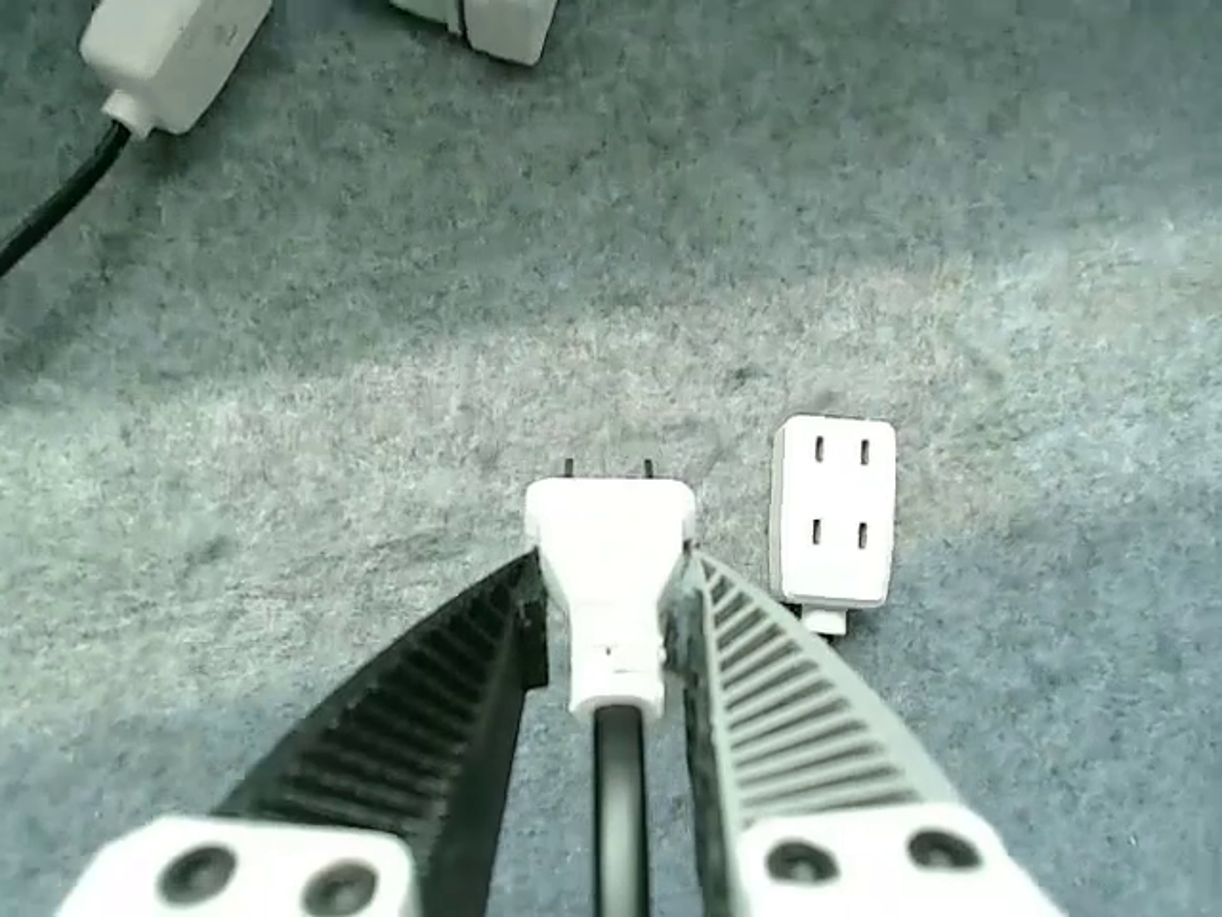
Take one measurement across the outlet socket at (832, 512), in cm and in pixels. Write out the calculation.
Physical span ~ 5.7 cm
Opposite edges: (828, 633), (836, 417)
Span in the image = sqrt((836 - 828)**2 + (633 - 417)**2) = 216 px
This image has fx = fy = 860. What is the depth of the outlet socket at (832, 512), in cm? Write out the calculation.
Depth = focal length * physical span / span in the image = 860 * 5.7 / 216 = 22.7 cm
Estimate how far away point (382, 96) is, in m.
0.237
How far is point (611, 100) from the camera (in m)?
0.251
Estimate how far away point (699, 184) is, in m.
0.252
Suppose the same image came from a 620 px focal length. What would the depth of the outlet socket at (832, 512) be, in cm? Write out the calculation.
Depth = focal length * physical span / span in the image = 620 * 5.7 / 216 = 16.4 cm
